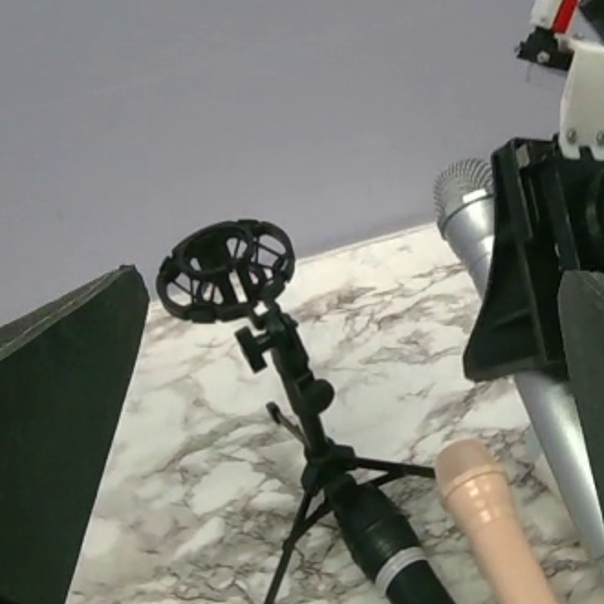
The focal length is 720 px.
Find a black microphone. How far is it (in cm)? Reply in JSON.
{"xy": [379, 539], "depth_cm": 46.6}
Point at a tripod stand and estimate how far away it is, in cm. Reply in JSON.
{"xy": [229, 273], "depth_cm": 47.5}
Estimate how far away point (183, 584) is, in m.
0.502
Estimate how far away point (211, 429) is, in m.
0.612
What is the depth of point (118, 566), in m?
0.519
